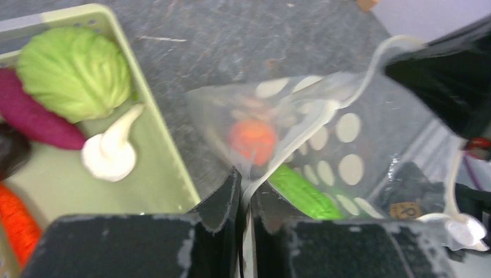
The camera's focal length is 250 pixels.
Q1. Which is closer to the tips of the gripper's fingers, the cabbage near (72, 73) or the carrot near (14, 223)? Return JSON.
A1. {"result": "cabbage"}

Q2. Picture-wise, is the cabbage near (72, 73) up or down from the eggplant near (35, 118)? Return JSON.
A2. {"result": "up"}

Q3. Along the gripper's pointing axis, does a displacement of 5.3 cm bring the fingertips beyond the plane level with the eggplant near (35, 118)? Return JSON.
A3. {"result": false}

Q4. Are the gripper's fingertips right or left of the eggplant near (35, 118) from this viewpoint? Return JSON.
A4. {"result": "right"}

